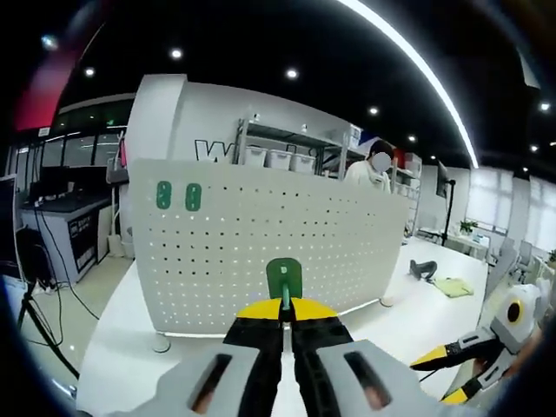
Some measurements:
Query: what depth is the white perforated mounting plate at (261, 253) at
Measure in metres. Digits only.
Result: 0.333
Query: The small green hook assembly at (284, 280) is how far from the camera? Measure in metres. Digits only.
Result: 0.120
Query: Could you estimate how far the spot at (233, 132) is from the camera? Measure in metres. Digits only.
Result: 2.465
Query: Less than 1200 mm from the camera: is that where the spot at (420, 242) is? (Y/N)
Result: N
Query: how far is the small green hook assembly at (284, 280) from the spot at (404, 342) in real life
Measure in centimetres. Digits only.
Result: 48.9
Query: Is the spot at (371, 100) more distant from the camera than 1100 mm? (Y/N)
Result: Y
